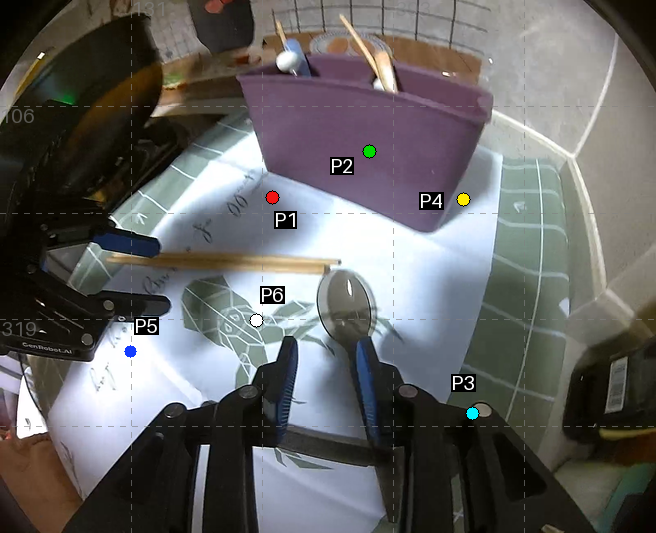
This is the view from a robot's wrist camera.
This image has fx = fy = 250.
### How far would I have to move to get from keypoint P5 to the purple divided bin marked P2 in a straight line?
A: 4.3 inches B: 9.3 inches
B

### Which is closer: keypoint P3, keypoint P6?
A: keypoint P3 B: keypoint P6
A

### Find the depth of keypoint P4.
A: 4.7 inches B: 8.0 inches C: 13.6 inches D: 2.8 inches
B

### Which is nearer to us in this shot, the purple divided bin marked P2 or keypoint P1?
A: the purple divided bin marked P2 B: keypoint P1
A

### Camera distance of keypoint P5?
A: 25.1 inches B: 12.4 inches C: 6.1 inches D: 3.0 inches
C

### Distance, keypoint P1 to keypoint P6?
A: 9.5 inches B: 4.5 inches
B

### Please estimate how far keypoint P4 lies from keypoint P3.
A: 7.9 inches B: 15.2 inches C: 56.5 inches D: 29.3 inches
A

